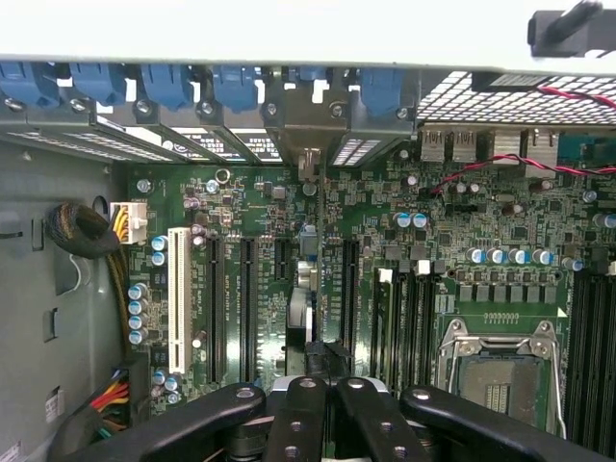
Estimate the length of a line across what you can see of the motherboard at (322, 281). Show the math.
Physical span ~ 27.3 cm
Edges: (131, 272), (574, 294)
Span in the image = sqrt((574 - 131)**2 + (294 - 272)**2) = 444 px
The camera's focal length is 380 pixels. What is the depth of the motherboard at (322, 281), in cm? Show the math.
Distance = focal length * physical span / span in the image = 380 * 27.3 / 444 = 23.4 cm
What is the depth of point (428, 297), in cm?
23.1
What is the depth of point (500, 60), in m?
0.078
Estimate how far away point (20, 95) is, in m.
0.109
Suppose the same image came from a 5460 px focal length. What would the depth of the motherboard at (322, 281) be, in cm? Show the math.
Distance = focal length * physical span / span in the image = 5460 * 27.3 / 444 = 335.7 cm
